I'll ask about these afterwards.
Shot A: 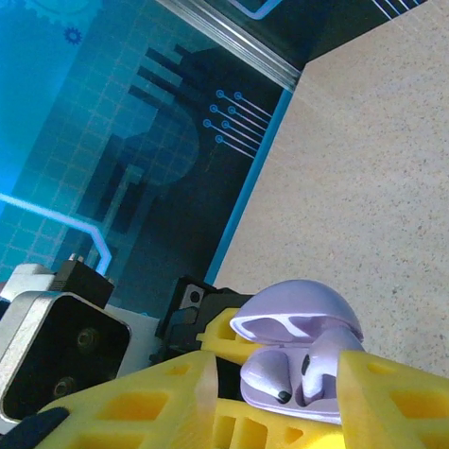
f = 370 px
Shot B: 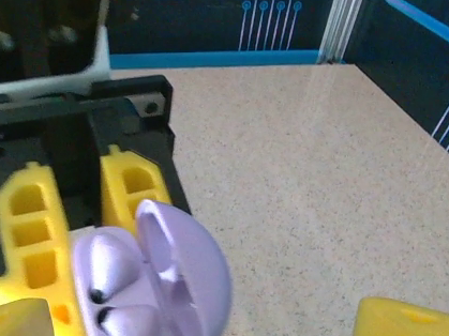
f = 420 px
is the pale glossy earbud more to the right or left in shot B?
left
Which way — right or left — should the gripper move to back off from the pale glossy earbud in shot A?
left
